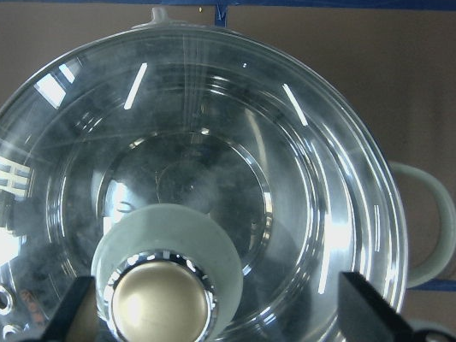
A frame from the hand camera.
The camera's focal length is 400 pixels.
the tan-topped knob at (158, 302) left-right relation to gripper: Left
